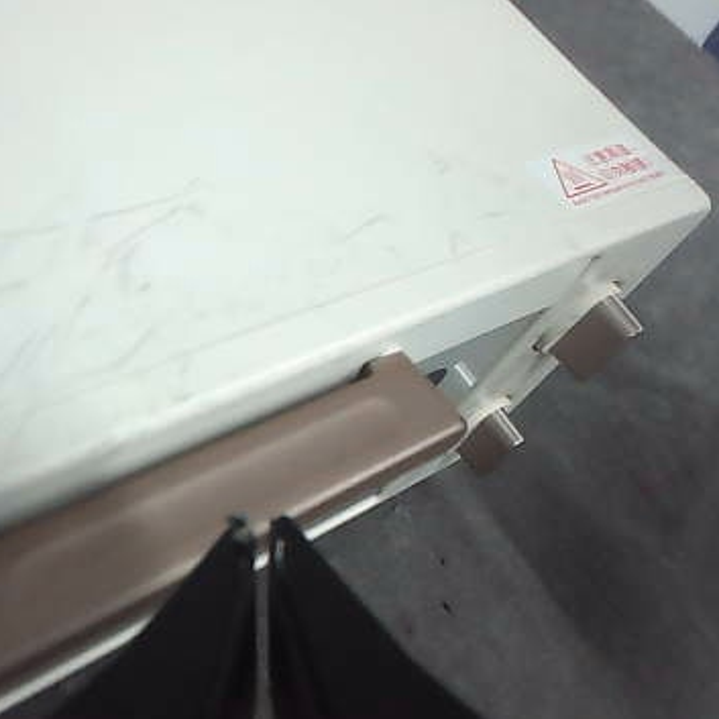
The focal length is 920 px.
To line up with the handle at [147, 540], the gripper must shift left.
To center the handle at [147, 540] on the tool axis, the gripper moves 23 mm to the left and 34 mm down.
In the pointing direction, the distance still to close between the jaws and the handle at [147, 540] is 44 mm.
